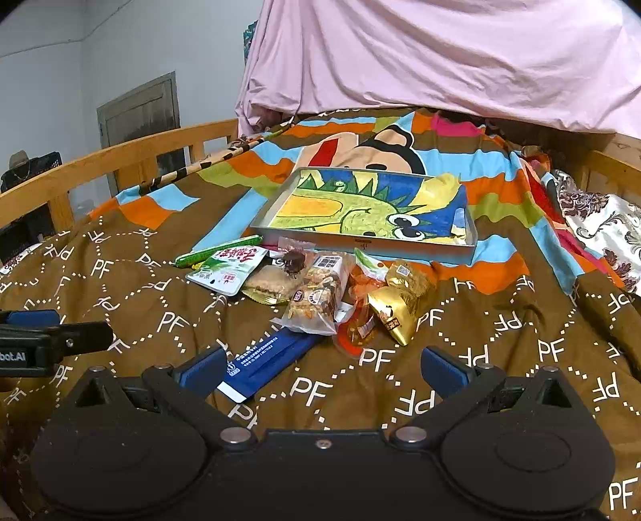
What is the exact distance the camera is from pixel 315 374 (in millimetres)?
245

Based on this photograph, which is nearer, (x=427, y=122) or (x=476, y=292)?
(x=476, y=292)

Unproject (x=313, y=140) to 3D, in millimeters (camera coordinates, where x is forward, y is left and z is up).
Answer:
(704, 29, 340)

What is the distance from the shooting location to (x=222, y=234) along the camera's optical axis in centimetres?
45.1

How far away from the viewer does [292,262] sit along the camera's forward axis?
35.0 centimetres

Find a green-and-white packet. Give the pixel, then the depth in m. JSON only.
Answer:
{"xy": [229, 267], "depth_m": 0.342}

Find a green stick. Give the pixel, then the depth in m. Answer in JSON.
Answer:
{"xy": [200, 256], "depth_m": 0.396}

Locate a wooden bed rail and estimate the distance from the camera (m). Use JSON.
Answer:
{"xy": [120, 156], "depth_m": 0.505}

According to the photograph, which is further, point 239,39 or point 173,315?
point 239,39

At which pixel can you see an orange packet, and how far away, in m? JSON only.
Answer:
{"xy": [357, 327], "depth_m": 0.287}

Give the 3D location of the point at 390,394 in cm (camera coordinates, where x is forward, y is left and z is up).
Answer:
(21.8, -5.1, -9.2)

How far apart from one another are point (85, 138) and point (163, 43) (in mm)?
1082

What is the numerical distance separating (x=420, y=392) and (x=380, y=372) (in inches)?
1.71

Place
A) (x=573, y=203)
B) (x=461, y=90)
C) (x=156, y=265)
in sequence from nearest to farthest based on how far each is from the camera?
(x=156, y=265), (x=573, y=203), (x=461, y=90)

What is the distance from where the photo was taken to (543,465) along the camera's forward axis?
3.6 cm

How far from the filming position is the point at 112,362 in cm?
20.6

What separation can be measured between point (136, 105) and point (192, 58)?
54.9 cm

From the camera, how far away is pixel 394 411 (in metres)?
0.202

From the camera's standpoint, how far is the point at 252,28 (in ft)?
3.135

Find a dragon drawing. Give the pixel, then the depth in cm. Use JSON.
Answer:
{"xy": [371, 211], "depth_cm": 52.8}

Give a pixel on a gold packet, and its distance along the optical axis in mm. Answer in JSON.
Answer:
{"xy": [395, 311], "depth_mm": 280}

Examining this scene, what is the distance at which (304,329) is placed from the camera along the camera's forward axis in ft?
0.847

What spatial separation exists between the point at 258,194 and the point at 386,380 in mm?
434
